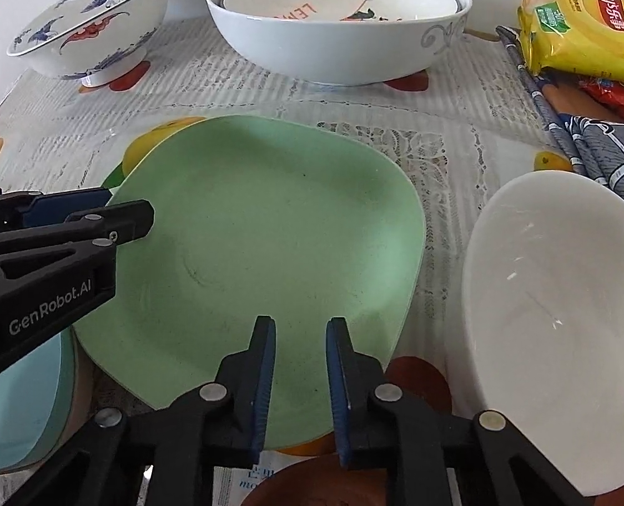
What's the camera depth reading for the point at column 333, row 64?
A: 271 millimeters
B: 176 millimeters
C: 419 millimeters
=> B
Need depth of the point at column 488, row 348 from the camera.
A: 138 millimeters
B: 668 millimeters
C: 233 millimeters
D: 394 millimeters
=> A
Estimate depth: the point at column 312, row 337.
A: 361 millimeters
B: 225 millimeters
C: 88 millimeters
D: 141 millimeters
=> D
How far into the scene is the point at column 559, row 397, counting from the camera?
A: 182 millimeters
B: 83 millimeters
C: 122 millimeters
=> C
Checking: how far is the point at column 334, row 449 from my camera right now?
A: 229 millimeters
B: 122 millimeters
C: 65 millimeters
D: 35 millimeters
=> B
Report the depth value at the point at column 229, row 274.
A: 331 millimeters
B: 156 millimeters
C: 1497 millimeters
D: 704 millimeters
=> B
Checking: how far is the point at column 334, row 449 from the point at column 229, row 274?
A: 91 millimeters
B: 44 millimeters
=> A
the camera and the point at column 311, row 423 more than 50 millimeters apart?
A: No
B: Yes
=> B
